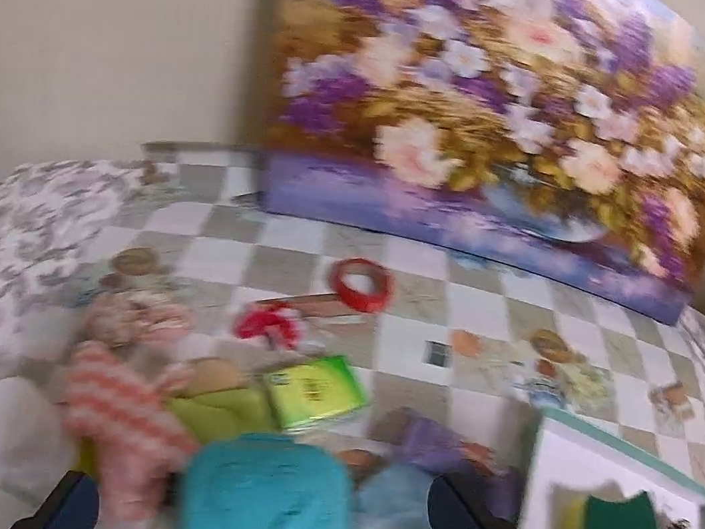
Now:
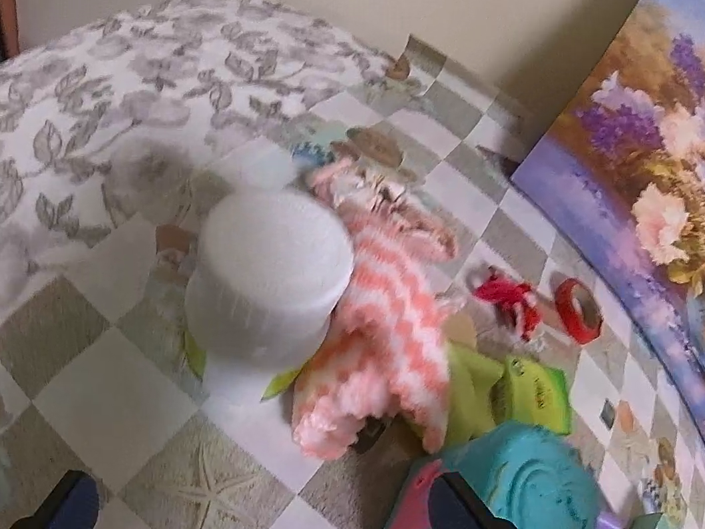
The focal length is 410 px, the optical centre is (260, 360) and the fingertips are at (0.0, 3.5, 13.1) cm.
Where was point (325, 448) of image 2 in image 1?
[142, 512]
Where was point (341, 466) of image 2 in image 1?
[162, 520]
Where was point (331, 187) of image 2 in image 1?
[95, 324]
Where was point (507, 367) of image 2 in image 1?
[267, 385]
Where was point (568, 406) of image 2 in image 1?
[363, 379]
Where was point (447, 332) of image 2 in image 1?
[184, 393]
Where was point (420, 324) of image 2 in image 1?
[137, 405]
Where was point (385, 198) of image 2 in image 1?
[136, 309]
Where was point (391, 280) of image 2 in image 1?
[89, 393]
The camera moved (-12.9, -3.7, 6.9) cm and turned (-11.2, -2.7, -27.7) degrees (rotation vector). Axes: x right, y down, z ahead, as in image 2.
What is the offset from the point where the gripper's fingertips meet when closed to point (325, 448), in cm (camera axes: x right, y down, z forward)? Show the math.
Match in image 1: (142, 512)
Lens distortion: too large to triangulate
Depth ≈ 19.7 cm
Right of the camera = (x - centre x) * depth / focal length = (325 - 260) * 19.7 / 410 = 3.1 cm
Down from the camera = (y - centre y) * depth / focal length = (448 - 360) * 19.7 / 410 = 4.2 cm
From the fingertips = (right, down, depth) - fingertips = (3.1, 4.2, 19.7) - (0.0, 3.5, 13.1) = (3.1, 0.7, 6.6) cm
If I closed now, would that point be between the fingertips? no
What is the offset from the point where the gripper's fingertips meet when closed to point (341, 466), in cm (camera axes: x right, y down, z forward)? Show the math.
Match in image 1: (162, 520)
Lens distortion: too large to triangulate
Depth ≈ 20.6 cm
Right of the camera ≈ 4.2 cm
Down from the camera ≈ 5.5 cm
From the fingertips = (right, down, depth) - fingertips = (4.2, 5.5, 20.6) - (0.0, 3.5, 13.1) = (4.2, 2.0, 7.5) cm
If I closed now, would that point be between the fingertips? no
